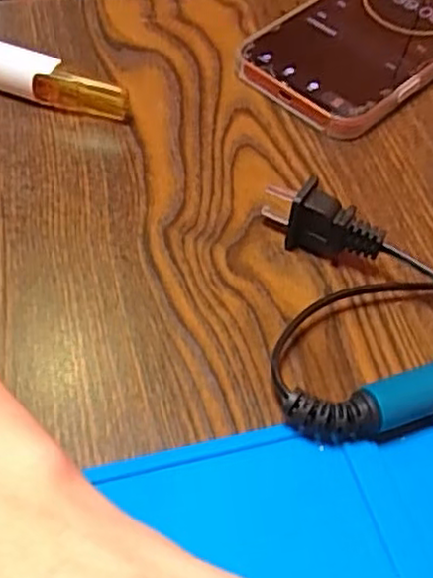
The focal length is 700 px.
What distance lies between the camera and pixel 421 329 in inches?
11.32

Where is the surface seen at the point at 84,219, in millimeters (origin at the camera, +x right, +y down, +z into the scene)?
(-57, -30, 305)

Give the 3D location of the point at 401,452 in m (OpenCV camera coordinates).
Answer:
(0.066, 0.058, 0.248)

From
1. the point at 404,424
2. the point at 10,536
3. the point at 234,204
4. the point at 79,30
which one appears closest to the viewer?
the point at 10,536

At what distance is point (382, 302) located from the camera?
292 millimetres

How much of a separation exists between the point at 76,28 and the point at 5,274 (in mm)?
175

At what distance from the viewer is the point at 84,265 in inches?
11.37

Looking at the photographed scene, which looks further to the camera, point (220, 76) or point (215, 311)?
point (220, 76)

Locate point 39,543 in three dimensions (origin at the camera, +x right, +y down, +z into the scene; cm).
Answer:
(-4.6, 6.7, 17.7)

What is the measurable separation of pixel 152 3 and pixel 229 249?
190 millimetres

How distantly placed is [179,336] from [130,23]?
0.213 metres

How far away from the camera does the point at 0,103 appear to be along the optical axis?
34.8 centimetres

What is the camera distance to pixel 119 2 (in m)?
0.410

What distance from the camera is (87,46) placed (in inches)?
15.25

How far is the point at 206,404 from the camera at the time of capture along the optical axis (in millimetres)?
255

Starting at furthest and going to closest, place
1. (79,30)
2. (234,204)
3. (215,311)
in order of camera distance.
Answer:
1. (79,30)
2. (234,204)
3. (215,311)

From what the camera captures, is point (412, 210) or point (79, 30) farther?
point (79, 30)

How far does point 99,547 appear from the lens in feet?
0.586

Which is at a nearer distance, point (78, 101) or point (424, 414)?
point (424, 414)

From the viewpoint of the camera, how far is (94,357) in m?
0.261

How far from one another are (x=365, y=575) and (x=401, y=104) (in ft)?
0.794

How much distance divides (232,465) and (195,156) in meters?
0.158

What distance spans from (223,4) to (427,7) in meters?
0.115
